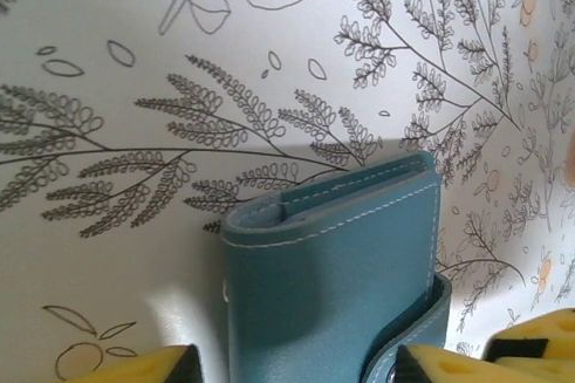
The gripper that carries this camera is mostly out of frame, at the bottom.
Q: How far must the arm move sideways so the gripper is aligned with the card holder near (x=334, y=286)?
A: 0.8 centimetres right
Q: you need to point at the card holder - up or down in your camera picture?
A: Up
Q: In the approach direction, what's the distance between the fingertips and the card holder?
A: 1.3 centimetres
